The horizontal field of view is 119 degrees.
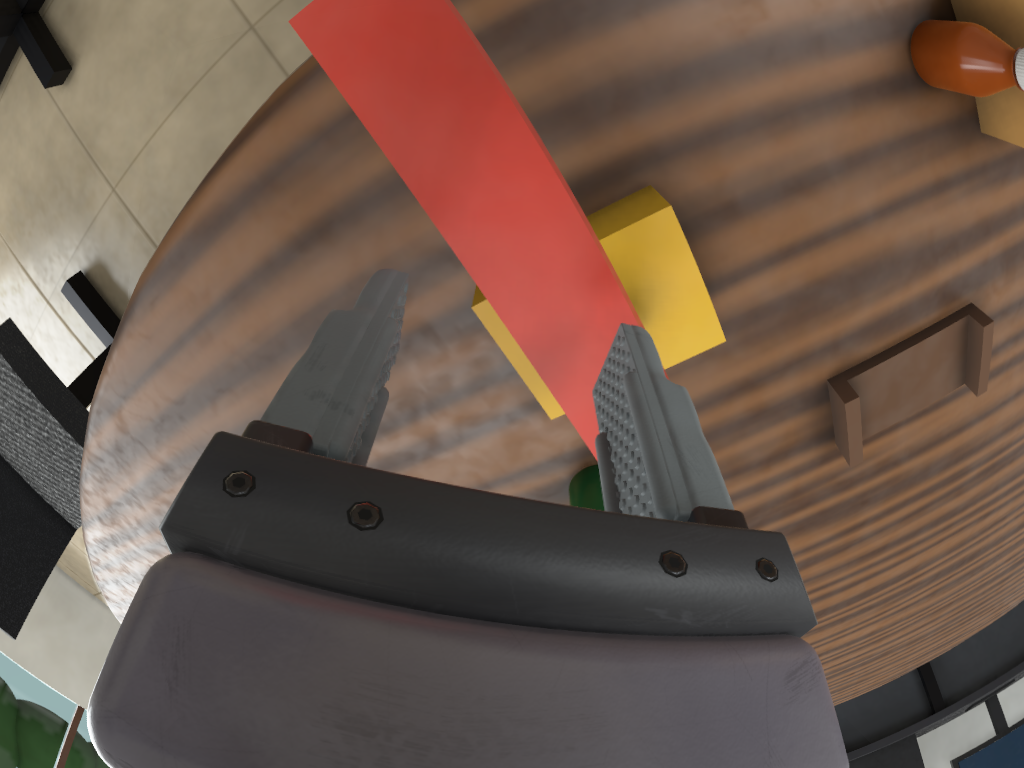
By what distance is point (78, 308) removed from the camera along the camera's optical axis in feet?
3.521

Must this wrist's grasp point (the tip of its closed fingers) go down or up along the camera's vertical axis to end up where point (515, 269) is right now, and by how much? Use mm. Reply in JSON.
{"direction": "up", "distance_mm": 25}

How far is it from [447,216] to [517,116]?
1.62 inches

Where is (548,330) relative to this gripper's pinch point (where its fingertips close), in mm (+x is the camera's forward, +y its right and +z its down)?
(32, 15, -5)

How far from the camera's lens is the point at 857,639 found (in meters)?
0.742

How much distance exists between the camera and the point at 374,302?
121 mm

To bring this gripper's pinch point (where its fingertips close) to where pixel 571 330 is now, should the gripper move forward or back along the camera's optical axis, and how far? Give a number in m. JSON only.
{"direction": "forward", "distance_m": 0.031}

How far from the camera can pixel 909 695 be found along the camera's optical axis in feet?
4.976

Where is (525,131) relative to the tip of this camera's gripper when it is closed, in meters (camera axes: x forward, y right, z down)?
(-0.011, 0.006, -0.064)

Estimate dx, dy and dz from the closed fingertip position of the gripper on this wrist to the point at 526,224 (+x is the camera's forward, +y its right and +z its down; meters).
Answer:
(0.008, 0.007, -0.039)

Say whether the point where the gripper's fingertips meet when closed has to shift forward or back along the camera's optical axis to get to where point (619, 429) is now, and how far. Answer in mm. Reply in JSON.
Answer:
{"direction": "back", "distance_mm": 24}

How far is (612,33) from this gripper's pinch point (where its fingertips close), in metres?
0.216

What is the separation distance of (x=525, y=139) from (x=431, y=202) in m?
0.038

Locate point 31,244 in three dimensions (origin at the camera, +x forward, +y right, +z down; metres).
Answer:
(1.016, -1.565, -0.454)

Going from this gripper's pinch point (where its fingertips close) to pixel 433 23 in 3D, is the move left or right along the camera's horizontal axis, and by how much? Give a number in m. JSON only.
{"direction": "left", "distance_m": 0.022}

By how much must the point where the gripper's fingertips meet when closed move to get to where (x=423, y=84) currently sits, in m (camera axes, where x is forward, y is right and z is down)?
(-0.020, -0.026, -0.078)

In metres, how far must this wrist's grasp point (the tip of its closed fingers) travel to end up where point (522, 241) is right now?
0.036

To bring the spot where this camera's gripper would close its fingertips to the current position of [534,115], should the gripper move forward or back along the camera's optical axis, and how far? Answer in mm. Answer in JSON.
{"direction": "forward", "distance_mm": 115}

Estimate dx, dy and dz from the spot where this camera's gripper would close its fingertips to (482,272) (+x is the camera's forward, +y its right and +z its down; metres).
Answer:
(0.019, -0.009, -0.024)

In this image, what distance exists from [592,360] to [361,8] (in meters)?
0.152
